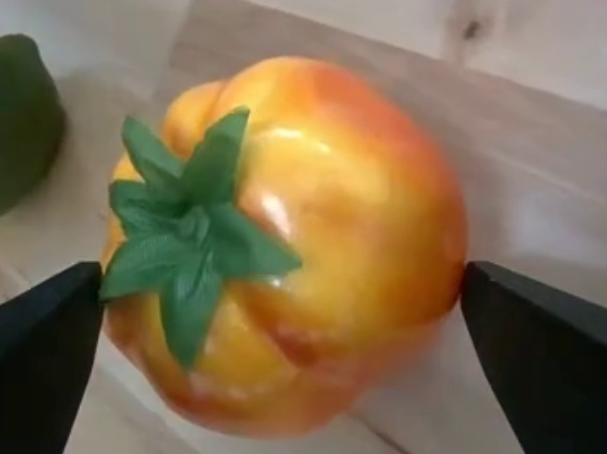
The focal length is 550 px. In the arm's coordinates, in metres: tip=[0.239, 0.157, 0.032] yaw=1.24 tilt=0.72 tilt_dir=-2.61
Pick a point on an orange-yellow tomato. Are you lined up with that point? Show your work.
Orange-yellow tomato: pixel (297, 287)
Spot straight below the gripper: (298, 291)
Error right in the image ≈ 0.007 m
Error up in the image ≈ 0.001 m
Image right, in the arm's axes = (cos(yaw), sin(yaw)) = (cos(1.24), sin(1.24)) = (0.325, 0.946)
Image up, in the arm's axes = (-sin(yaw), cos(yaw)) = (-0.946, 0.325)
Move = error right × image right + error up × image up = 0.007 × (0.325, 0.946) + 0.001 × (-0.946, 0.325) = (0.001, 0.007) m
New position = tip + move = (0.239, 0.157) + (0.001, 0.007) = (0.240, 0.164) m
Length of the move = √(0.001² + 0.007²) = 0.007 m
Lined up (within 0.02 m)? 0.007 < 0.02, so yes
